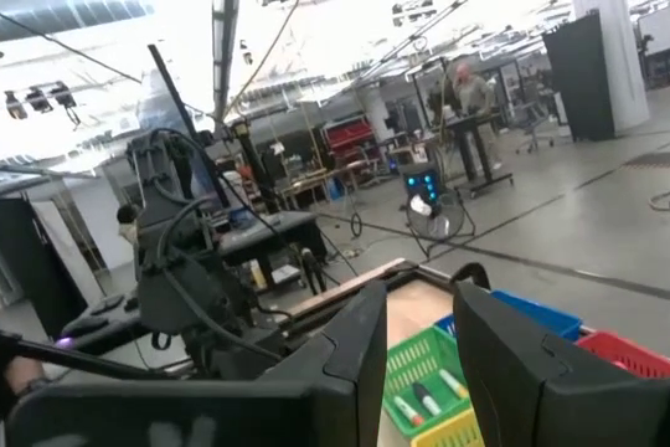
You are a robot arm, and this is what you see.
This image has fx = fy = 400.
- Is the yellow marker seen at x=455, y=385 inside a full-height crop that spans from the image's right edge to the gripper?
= yes
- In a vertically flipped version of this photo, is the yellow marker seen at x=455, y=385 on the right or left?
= right
